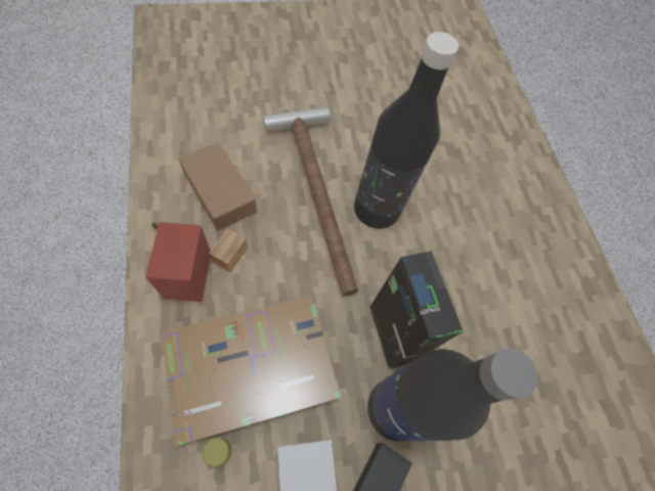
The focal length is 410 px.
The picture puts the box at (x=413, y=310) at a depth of 16.5 in.
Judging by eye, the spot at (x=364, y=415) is 20.5 in from the camera.
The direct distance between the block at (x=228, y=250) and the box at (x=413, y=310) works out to 10.8 in.
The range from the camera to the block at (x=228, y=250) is 22.3 in.
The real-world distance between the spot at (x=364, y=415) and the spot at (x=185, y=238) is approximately 12.4 in.
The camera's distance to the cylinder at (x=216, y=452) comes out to 18.2 in.
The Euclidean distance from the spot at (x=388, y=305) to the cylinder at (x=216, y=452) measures 10.1 in.
